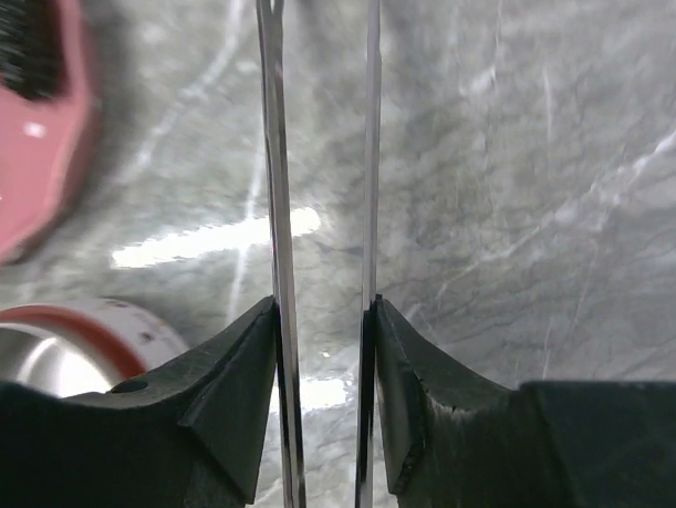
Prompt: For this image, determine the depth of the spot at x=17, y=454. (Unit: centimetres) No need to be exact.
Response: about 4 centimetres

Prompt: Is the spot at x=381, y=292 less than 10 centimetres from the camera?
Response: no

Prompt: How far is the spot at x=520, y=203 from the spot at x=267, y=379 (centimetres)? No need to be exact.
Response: about 13 centimetres

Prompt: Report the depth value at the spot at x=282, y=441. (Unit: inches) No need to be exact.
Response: about 8 inches

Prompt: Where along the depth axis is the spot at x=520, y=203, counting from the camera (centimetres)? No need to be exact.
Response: about 18 centimetres

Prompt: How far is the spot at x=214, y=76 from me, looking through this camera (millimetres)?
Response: about 204 millimetres

